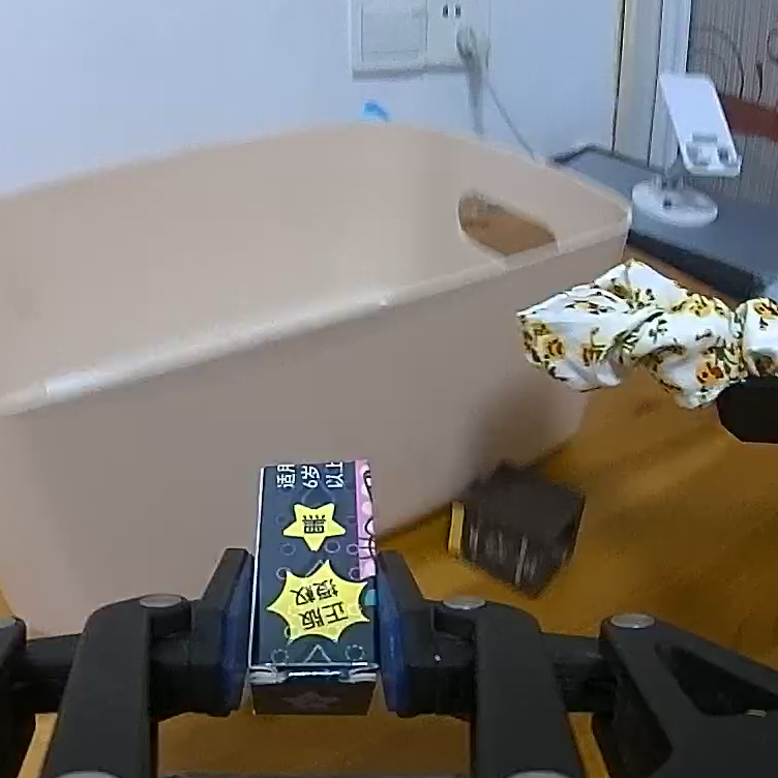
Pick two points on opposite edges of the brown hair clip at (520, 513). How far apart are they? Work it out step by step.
Actual size ≈ 4.6 cm
Edges: (487, 574), (544, 473)
Apparent size = √((544 − 487)² + (574 − 473)²) = 116 px
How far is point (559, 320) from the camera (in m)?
0.207
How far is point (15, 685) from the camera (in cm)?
8.6
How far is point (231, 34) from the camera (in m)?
0.662
